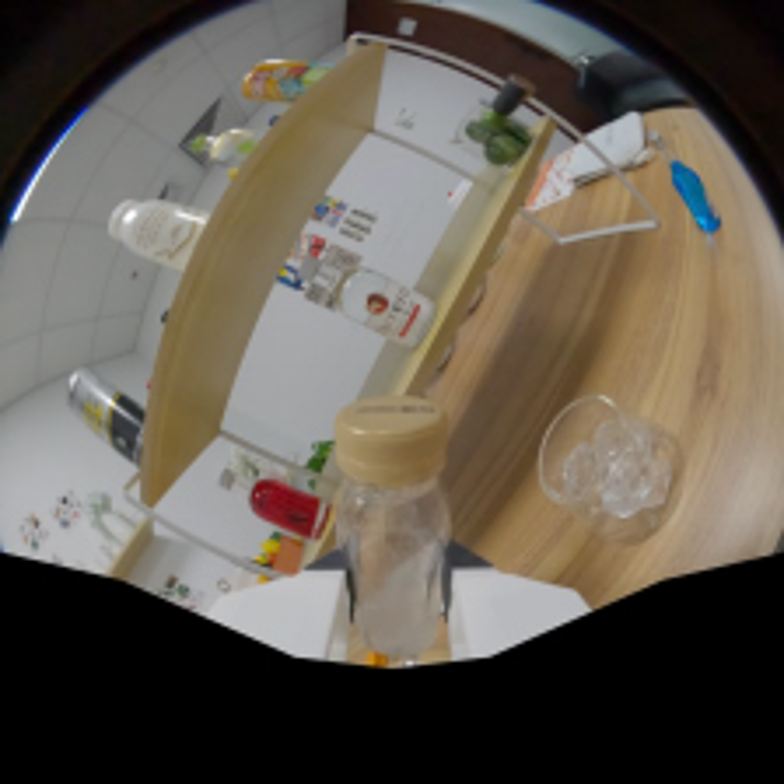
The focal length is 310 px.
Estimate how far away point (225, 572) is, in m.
0.85
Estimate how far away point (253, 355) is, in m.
1.96
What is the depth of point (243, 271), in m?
0.23
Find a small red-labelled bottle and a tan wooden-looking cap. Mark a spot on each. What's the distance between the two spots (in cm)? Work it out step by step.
Small red-labelled bottle: pixel (292, 509), depth ≈ 23.0 cm
Tan wooden-looking cap: pixel (397, 439), depth ≈ 7.3 cm
Difference in the image plane ≈ 11.8 cm
Depth difference = 23.0 - 7.3 = 15.7 cm
Total distance = sqrt(difference in the image plane^2 + depth difference^2) = sqrt(11.8^2 + 15.7^2) = 19.6 cm
